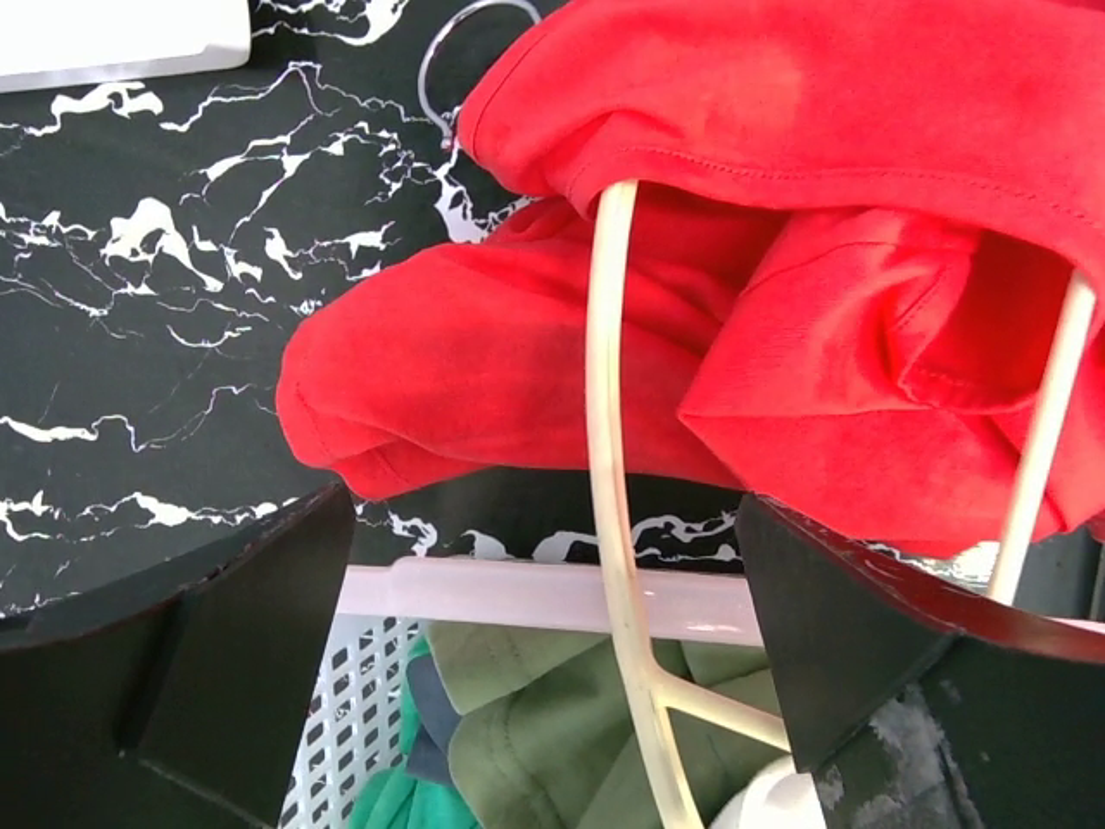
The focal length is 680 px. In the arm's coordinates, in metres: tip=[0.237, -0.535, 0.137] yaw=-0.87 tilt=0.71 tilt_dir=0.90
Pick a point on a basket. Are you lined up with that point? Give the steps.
Basket: pixel (351, 733)
Spot straight below the gripper: (592, 434)
Error right in the image ~ -0.084 m
Error up in the image ~ -0.110 m
Image right, in the arm's axes = (cos(yaw), sin(yaw)) = (cos(-0.87), sin(-0.87)) = (0.645, -0.764)
Image up, in the arm's axes = (-sin(yaw), cos(yaw)) = (0.764, 0.645)
Move = error right * image right + error up * image up = -0.084 * (0.645, -0.764) + (-0.110) * (0.764, 0.645) = (-0.138, -0.007) m
New position = tip + move = (0.237, -0.535) + (-0.138, -0.007) = (0.099, -0.542) m
Length of the move = sqrt((-0.138)**2 + (-0.007)**2) = 0.138 m
Lined up (within 0.02 m)? 0.138 >= 0.02, so no
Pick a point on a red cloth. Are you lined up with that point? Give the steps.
Red cloth: pixel (834, 358)
Spot straight below the gripper: (592, 434)
Error right in the image ~ 0.065 m
Error up in the image ~ 0.033 m
Image right, in the arm's axes = (cos(yaw), sin(yaw)) = (cos(-0.87), sin(-0.87)) = (0.645, -0.764)
Image up, in the arm's axes = (-sin(yaw), cos(yaw)) = (0.764, 0.645)
Move = error right * image right + error up * image up = 0.065 * (0.645, -0.764) + 0.033 * (0.764, 0.645) = (0.067, -0.028) m
New position = tip + move = (0.237, -0.535) + (0.067, -0.028) = (0.304, -0.563) m
Length of the move = sqrt(0.067**2 + (-0.028)**2) = 0.073 m
Lined up (within 0.02 m)? 0.073 >= 0.02, so no
